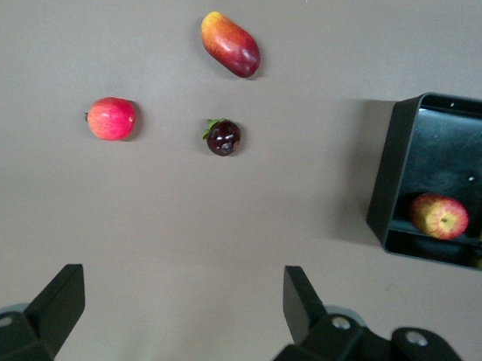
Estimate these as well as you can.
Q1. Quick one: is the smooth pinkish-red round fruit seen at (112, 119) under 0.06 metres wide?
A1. no

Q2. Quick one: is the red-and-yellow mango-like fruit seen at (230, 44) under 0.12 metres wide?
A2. yes

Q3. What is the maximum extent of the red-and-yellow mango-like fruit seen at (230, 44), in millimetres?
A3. approx. 118 millimetres

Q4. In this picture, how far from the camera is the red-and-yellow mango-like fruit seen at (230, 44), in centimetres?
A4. approx. 53.2 centimetres

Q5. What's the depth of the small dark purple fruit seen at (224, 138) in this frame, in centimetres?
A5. approx. 55.9 centimetres

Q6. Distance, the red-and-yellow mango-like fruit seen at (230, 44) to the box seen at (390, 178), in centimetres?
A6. approx. 32.6 centimetres

